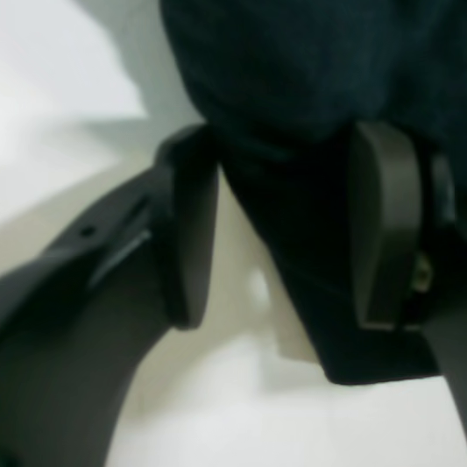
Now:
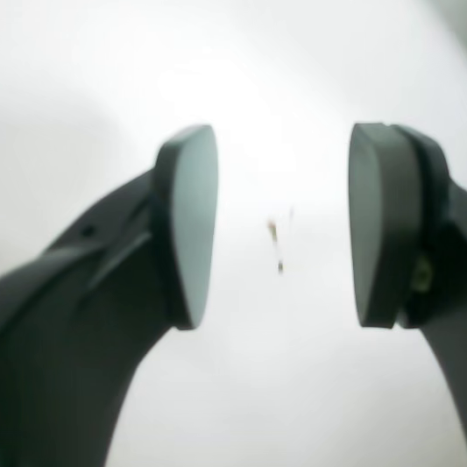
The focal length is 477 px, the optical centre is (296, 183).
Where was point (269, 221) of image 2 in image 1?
out of view
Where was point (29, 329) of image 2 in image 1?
on the gripper
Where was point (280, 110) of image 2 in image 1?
out of view
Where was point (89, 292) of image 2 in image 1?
on the gripper
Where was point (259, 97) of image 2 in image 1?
out of view
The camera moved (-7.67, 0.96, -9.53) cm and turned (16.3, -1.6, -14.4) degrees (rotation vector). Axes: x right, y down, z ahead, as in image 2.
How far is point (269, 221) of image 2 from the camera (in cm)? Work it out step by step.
Same point in image 1: out of view, so can't triangulate
Depth ≈ 21.2 cm
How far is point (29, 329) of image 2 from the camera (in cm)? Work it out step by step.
Same point in image 1: it moves with the camera, so can't triangulate
Depth ≈ 6.2 cm
